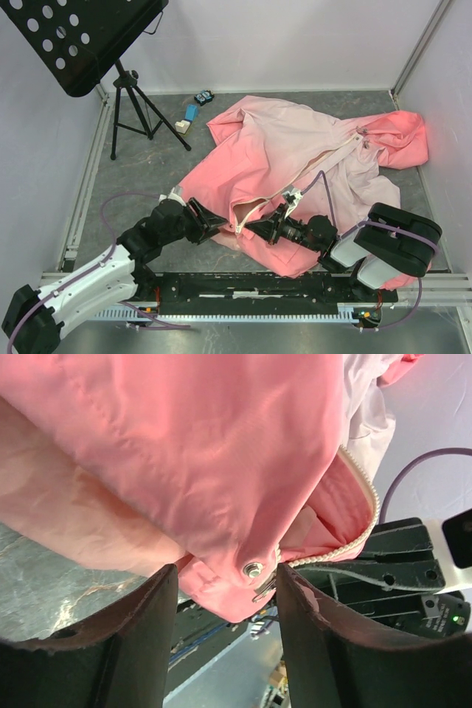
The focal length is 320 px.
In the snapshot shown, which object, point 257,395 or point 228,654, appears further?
point 228,654

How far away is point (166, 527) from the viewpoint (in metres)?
0.156

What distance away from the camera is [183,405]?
14.8 cm

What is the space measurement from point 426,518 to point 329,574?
58.5 centimetres

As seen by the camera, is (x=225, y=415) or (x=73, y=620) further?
(x=73, y=620)

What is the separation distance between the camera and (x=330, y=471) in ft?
0.733

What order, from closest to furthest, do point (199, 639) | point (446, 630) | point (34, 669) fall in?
point (34, 669)
point (446, 630)
point (199, 639)

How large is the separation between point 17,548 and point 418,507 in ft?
2.459

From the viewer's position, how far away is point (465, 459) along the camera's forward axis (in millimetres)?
653

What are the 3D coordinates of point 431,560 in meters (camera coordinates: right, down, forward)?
(0.148, 0.022, 0.243)

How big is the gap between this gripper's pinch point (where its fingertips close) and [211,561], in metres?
0.021

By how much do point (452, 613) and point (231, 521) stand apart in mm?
249

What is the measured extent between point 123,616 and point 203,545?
3.10 inches

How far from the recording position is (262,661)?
71.6 cm

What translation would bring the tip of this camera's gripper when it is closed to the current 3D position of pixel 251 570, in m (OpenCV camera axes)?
(0.013, 0.001, 0.017)

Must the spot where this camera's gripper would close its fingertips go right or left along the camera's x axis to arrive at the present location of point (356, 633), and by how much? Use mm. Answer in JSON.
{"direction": "right", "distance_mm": 32}

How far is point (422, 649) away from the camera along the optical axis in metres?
0.041

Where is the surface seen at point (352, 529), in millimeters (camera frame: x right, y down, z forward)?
(76, -1, 211)

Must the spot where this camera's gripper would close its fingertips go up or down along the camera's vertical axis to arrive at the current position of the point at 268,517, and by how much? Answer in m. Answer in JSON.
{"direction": "up", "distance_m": 0.026}

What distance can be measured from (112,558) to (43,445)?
0.217ft

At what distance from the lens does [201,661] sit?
402 millimetres

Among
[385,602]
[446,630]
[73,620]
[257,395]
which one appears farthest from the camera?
[446,630]

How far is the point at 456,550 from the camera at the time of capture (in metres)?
0.255

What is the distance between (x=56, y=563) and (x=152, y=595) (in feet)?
0.334

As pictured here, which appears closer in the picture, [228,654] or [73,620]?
[73,620]

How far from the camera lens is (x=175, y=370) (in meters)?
0.143

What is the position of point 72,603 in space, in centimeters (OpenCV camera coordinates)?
(-10.1, 4.5, 19.4)
